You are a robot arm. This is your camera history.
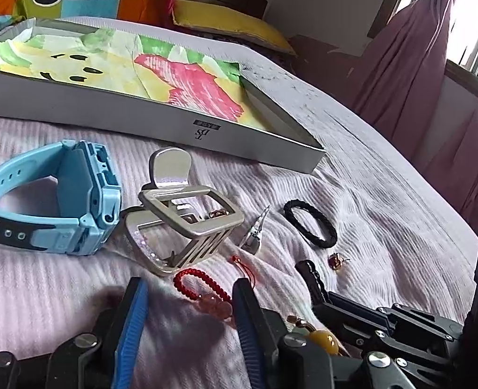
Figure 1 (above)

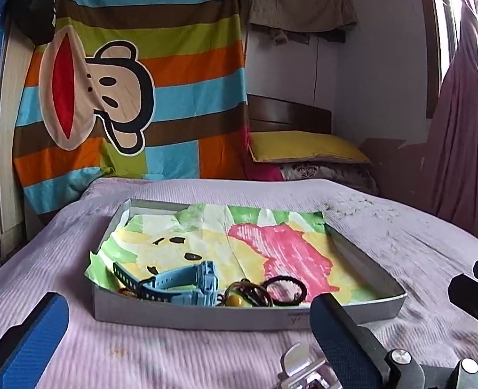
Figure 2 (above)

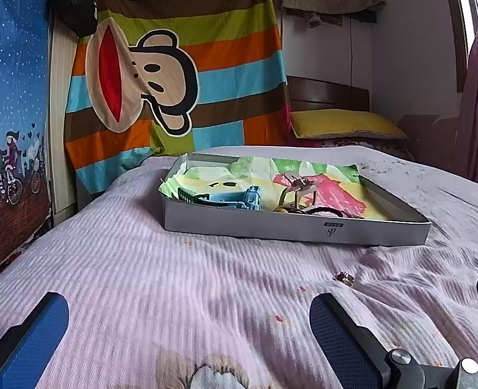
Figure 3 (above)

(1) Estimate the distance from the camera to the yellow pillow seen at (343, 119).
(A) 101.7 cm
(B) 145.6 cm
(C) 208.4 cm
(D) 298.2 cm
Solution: (B)
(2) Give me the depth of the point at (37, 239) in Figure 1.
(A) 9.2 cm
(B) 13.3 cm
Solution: (A)
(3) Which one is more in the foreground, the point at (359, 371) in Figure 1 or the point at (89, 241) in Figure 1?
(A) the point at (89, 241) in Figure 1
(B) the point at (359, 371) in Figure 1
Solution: (B)
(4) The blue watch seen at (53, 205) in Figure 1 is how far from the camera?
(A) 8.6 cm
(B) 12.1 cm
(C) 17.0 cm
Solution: (B)
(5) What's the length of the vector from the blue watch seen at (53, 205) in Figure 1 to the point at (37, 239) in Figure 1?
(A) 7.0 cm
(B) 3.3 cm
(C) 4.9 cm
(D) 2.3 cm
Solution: (B)
